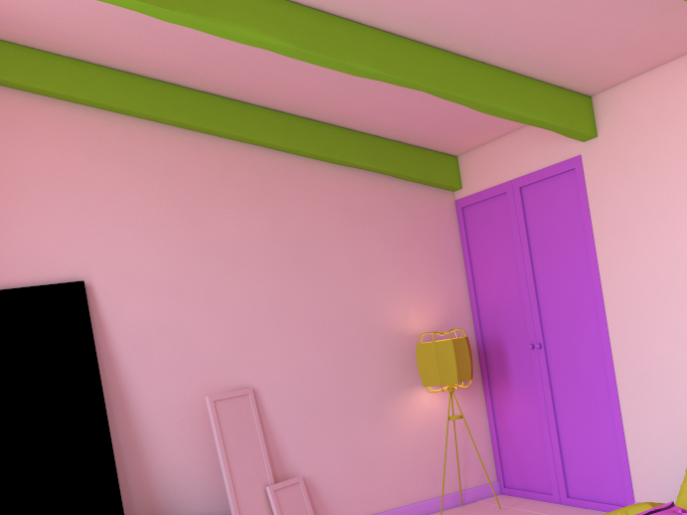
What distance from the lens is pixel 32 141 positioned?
6.27 meters

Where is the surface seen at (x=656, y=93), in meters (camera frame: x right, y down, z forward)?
(1.97, -1.03, 5.48)

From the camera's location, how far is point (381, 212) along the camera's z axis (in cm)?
734

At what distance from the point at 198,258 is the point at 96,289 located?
760 millimetres

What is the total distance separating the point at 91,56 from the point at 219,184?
1253mm

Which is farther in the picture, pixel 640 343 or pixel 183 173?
pixel 183 173

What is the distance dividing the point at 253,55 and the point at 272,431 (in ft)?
9.05

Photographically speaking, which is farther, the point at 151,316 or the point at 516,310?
the point at 516,310

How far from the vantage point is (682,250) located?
17.7ft

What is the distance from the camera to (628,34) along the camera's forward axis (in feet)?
16.7

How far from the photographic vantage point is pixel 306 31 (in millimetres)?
5160

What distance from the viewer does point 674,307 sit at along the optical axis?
5.49m

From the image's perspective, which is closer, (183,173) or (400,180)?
(183,173)

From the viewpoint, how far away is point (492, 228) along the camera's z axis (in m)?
7.23

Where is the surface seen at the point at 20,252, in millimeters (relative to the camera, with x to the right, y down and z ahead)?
(-2176, -32, 6138)

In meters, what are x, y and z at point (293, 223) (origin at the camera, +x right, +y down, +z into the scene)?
(-0.39, -0.27, 7.00)

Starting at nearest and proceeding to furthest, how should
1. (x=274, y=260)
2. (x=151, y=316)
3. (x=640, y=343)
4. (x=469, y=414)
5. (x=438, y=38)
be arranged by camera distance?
(x=438, y=38) < (x=640, y=343) < (x=151, y=316) < (x=274, y=260) < (x=469, y=414)

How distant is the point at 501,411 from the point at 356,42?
3525 mm

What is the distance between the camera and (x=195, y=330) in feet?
21.5

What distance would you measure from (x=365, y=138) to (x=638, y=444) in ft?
10.5

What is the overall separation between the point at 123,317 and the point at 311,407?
1.58m

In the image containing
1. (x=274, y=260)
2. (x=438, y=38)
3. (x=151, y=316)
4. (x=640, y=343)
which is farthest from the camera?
(x=274, y=260)

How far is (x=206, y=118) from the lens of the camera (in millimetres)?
6679
